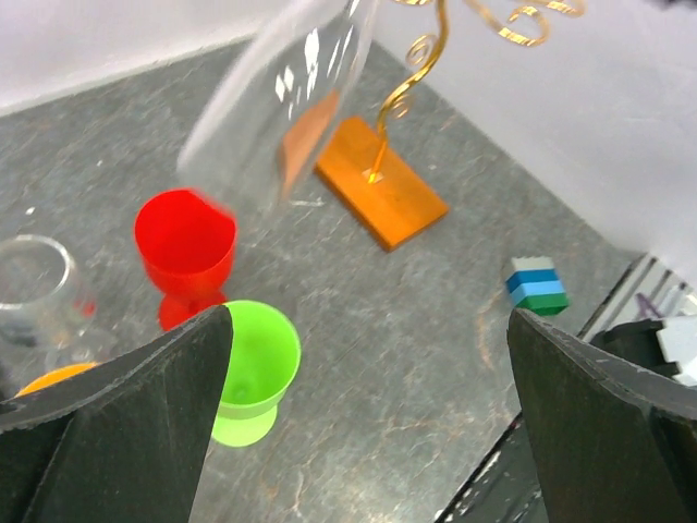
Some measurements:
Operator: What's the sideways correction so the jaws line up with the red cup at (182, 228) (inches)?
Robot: 6.9 in to the left or so.
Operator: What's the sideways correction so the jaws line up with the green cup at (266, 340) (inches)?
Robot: 3.6 in to the left or so.
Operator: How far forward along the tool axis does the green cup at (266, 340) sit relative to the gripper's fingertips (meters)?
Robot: About 0.124 m along the axis.
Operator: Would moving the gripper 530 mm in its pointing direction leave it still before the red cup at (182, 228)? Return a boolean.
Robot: False
